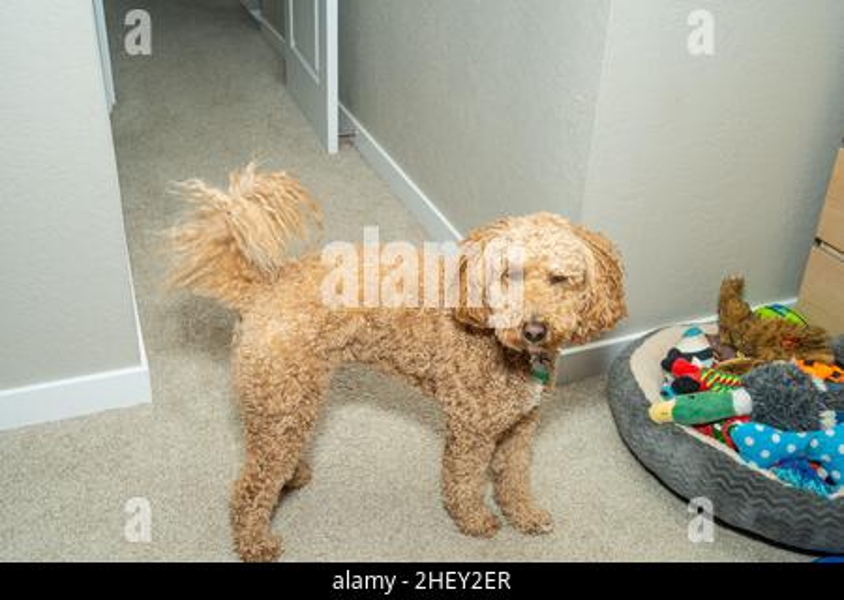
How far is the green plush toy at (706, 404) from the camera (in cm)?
170.3
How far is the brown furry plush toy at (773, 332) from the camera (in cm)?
193.3
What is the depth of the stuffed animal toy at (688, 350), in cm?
195.4
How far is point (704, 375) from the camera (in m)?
1.829
